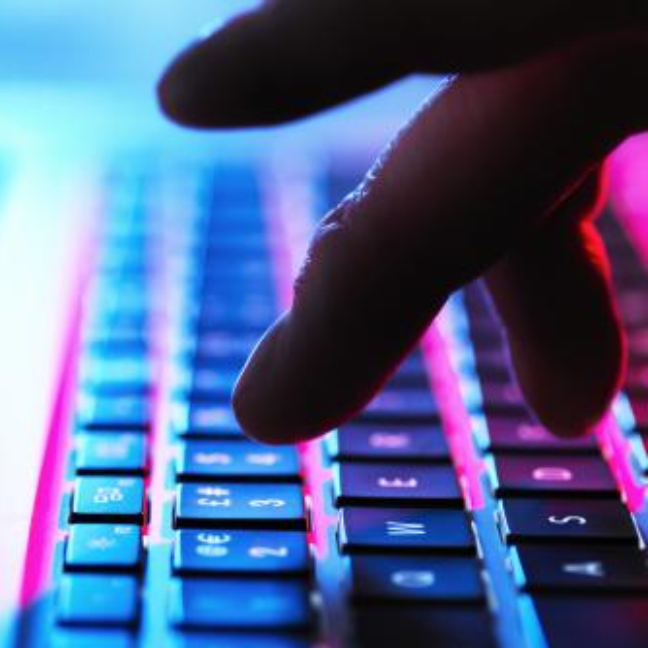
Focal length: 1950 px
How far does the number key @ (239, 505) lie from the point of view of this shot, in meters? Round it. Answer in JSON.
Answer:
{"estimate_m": 0.22}
